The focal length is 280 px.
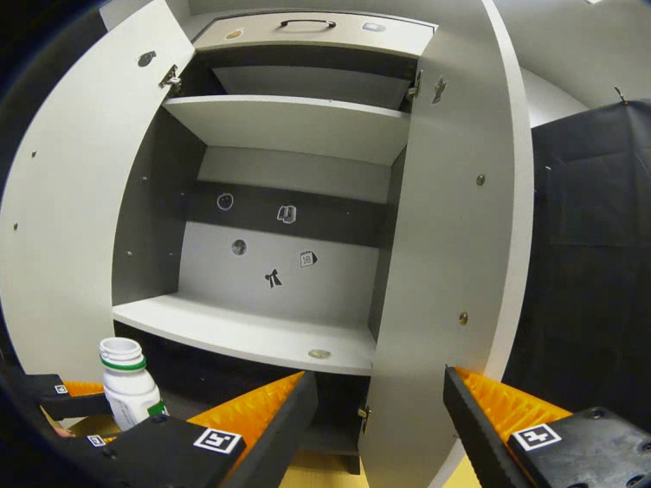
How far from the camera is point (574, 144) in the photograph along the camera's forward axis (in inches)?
28.72

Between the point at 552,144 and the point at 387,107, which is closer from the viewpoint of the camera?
the point at 387,107

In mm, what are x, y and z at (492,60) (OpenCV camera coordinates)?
(111, -155, 132)

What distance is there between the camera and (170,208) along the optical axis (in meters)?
0.575

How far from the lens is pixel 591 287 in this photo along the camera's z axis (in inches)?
22.98

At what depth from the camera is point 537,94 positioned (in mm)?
1701

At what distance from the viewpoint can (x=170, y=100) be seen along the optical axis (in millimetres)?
424

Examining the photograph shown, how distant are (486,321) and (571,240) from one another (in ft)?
3.244

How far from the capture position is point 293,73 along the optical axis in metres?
0.536

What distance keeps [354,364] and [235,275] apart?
38.6cm

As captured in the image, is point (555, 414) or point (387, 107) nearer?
point (555, 414)

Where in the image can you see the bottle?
(128,382)

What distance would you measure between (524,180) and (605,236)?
926 millimetres

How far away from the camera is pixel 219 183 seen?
2.164ft

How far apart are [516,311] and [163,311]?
57.1 centimetres

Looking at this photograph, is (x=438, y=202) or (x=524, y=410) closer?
(x=524, y=410)

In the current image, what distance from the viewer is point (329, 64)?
1.578ft

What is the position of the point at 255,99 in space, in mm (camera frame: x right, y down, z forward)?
(-134, -283, 419)
